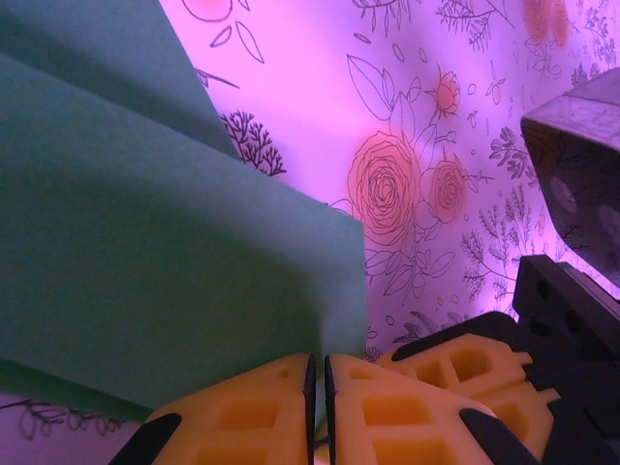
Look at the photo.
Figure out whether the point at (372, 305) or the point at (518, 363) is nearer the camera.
the point at (518, 363)
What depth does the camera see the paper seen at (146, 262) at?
about 78 mm
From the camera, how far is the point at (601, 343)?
about 98 mm
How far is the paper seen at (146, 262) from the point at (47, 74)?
about 38 mm
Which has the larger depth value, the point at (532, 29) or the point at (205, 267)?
the point at (532, 29)
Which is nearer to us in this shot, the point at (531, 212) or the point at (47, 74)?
the point at (47, 74)
